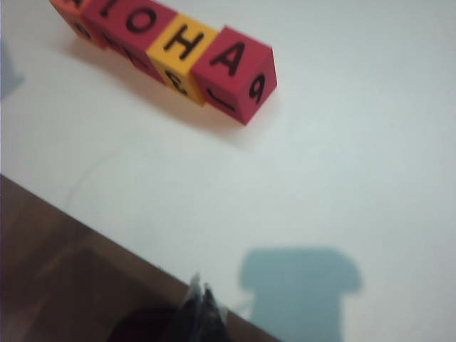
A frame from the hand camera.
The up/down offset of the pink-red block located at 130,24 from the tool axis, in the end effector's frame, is 3.8 centimetres up.
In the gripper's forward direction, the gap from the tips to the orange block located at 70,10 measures 30.6 centimetres.
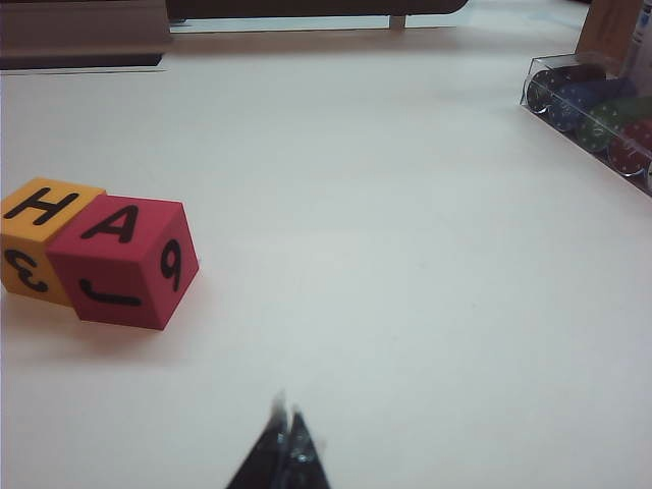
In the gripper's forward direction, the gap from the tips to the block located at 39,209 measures 16.3 centimetres.
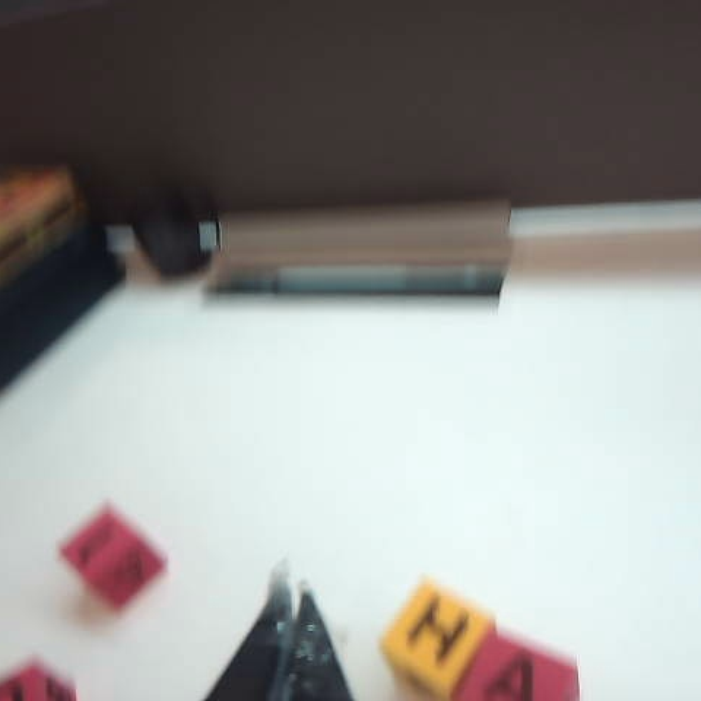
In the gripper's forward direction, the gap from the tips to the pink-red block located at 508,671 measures 15.4 centimetres.
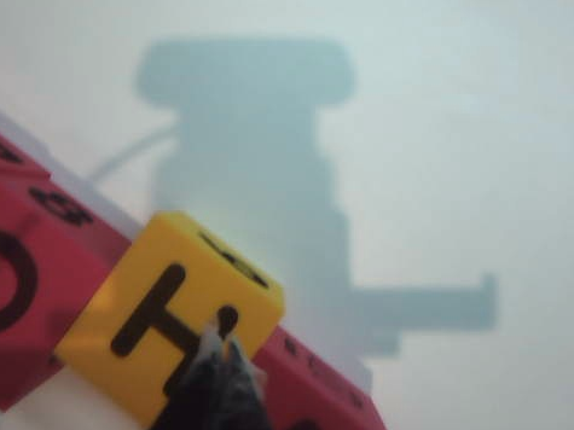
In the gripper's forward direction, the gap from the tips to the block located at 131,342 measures 4.4 centimetres.
